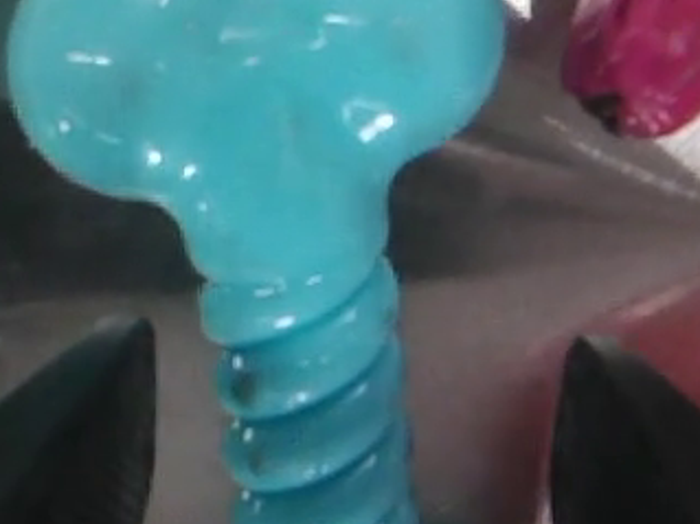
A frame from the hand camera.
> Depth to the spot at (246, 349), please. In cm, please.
13.1 centimeters
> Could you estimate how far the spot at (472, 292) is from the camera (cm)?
15.7 centimeters
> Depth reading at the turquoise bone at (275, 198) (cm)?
12.4 centimeters
